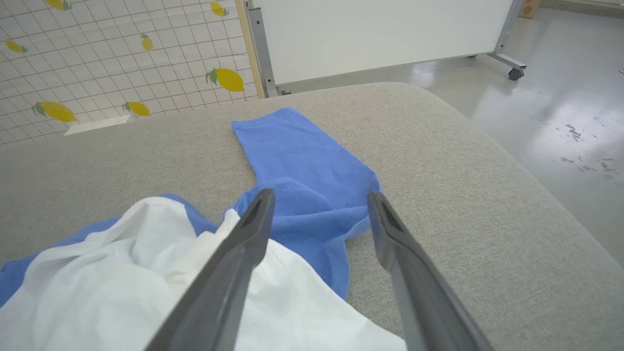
From this vantage point, how far off is the spot at [530, 137] in centimetres? Roughly is fine.
Roughly 88 centimeters.
Give the depth of the spot at [406, 61] relative to the camera. Give it in centimetres. Roughly is fine.
Roughly 115 centimeters.
Find a lemon-patterned tiled panel. Give the pixel, then the depth in centimetres.
[98, 58], 71 centimeters
